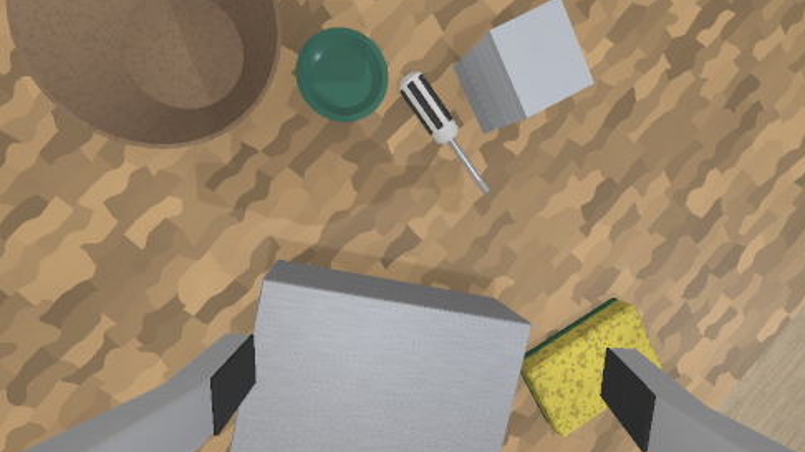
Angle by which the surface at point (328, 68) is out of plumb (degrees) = 90
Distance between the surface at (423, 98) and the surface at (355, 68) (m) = 0.050
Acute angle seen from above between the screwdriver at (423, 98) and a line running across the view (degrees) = 53
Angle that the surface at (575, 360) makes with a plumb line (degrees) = 90
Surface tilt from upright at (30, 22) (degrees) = 30
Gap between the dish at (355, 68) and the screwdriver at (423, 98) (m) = 0.007
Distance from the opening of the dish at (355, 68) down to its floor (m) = 0.007
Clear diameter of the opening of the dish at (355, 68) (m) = 0.051
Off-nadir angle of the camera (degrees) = 11
